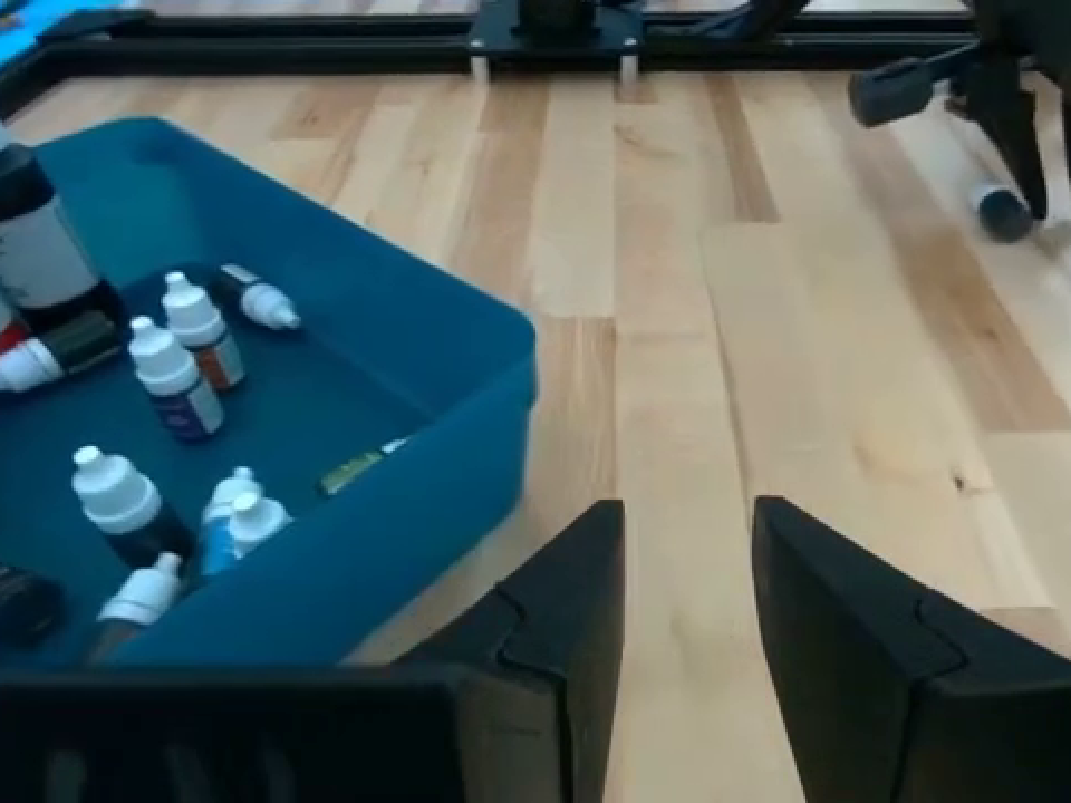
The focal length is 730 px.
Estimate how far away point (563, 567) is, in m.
0.081
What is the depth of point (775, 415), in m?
0.281
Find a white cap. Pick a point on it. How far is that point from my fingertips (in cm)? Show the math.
Where the fingertips would meet: pixel (694, 534), depth ≈ 11.0 cm
White cap: pixel (114, 489), depth ≈ 20.5 cm
Forward = object depth - fingertip depth = 20.5 - 11.0 = 9.5 cm
Right of the fingertips ≈ -15.7 cm
Down from the fingertips ≈ 0.4 cm
Total distance = √(forward² + right² + down²) = √(9.5² + (-15.7)² + 0.4²) = 18.4 cm
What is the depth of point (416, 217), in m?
0.385
